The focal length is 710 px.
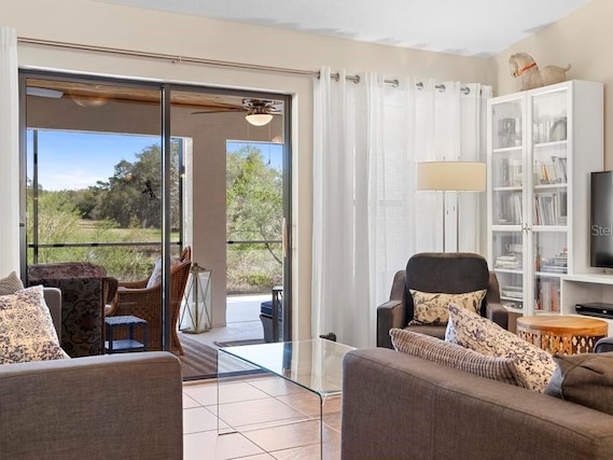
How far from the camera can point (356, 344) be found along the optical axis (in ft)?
17.7

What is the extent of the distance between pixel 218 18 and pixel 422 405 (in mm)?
3611

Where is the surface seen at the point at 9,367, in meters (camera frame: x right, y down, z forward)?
(-0.97, 0.45, 2.33)

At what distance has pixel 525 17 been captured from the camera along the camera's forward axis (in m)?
5.41

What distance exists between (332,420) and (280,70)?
2.66 metres

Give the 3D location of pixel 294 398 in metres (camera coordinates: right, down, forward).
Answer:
(-0.07, 1.05, 4.45)

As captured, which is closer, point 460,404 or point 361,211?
point 460,404

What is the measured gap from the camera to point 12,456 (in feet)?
7.32

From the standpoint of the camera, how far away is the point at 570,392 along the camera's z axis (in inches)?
70.0

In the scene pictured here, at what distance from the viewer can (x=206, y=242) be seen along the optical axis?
16.8 ft

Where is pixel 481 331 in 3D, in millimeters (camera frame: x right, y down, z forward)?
(560, 325, 2276)

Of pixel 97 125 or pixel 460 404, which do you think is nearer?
pixel 460 404

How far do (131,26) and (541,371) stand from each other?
3.65 m

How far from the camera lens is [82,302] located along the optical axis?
15.4 ft

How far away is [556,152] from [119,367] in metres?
4.01

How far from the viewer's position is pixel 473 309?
4643mm

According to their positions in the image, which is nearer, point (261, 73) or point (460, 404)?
point (460, 404)

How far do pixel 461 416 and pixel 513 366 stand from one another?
0.23 m

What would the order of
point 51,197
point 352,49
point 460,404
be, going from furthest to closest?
point 352,49
point 51,197
point 460,404

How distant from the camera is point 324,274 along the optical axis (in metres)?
5.26

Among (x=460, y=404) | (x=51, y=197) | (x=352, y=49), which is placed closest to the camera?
(x=460, y=404)

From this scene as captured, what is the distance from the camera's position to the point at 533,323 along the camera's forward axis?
4024 millimetres

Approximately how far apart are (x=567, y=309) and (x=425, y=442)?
11.4 ft
